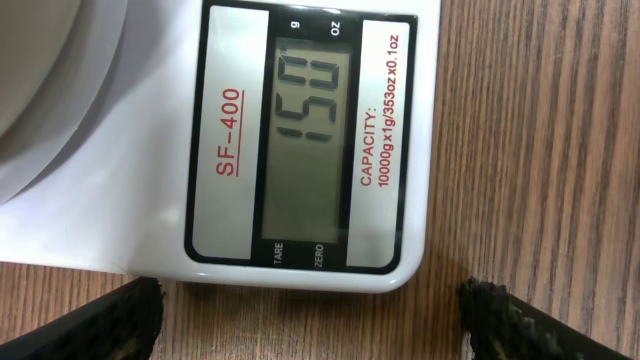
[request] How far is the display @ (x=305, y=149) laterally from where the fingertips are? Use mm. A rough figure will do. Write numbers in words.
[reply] Left by three millimetres.
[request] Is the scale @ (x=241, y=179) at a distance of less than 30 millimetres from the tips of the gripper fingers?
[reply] No.
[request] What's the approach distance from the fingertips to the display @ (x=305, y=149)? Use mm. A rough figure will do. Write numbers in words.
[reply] Eight millimetres.
